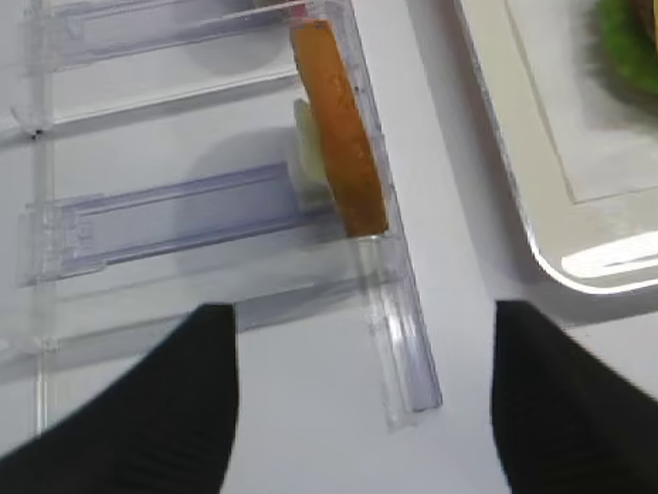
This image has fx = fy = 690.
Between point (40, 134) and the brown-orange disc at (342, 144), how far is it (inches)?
About 8.0 inches
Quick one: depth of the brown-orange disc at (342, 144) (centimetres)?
About 25.7 centimetres
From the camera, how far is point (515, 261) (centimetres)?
About 33.1 centimetres
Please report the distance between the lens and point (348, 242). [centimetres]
About 34.2 centimetres
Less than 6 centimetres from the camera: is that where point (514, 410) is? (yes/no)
No
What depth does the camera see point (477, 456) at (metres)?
About 0.306 metres
